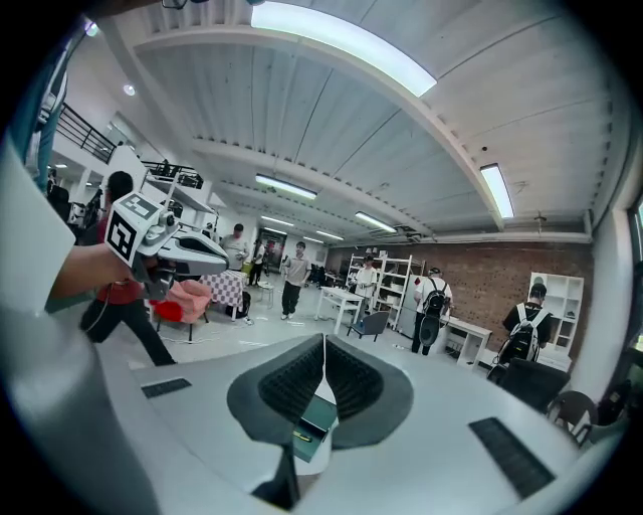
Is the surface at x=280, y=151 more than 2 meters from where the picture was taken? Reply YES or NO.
YES.

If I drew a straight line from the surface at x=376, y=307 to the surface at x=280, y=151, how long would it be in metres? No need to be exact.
4.9 meters.

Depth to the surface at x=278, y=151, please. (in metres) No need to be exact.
2.4 meters.

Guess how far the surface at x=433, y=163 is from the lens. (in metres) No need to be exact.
1.7 meters.

